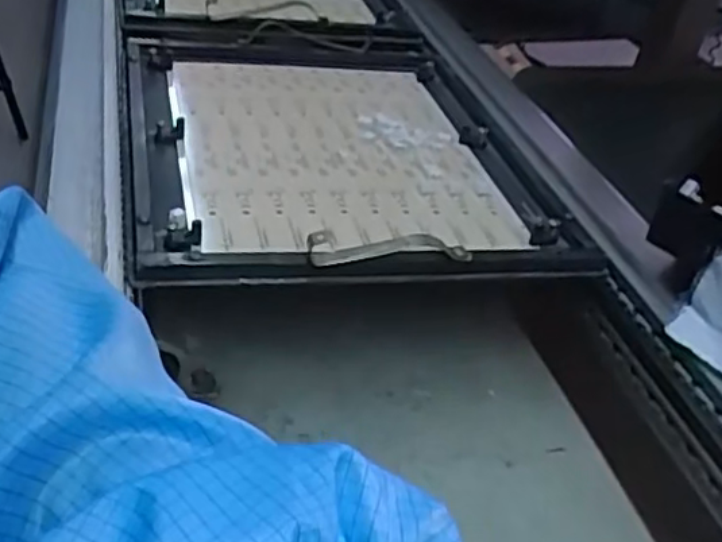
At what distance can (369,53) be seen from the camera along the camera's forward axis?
0.723 metres

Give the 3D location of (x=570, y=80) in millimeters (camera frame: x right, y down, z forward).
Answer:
(186, -170, 722)

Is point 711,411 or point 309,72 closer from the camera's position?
point 711,411

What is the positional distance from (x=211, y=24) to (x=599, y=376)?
445 millimetres

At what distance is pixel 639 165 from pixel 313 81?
0.321 metres

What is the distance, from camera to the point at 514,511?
1.511ft

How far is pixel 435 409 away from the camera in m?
0.512

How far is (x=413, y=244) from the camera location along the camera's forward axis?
0.443 metres

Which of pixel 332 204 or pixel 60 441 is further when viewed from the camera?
pixel 332 204

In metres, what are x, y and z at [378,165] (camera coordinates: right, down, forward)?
(0.012, -0.072, 0.546)

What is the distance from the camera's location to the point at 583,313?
51.4 cm

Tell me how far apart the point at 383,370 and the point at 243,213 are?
14.4cm

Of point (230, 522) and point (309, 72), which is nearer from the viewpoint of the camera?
point (230, 522)

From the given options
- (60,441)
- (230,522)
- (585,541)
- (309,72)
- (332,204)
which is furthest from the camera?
(309,72)

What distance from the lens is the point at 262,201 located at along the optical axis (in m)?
0.488

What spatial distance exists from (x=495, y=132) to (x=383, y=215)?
138 mm

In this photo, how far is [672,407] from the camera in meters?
0.430

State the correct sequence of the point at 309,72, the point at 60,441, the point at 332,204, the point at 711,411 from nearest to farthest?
the point at 60,441 → the point at 711,411 → the point at 332,204 → the point at 309,72

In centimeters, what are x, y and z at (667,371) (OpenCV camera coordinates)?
(16.1, 5.3, 42.9)

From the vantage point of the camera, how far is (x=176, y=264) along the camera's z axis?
411 mm

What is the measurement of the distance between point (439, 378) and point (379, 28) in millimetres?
372

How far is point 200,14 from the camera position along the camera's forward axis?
70.8 cm

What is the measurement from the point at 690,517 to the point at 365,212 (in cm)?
28.9
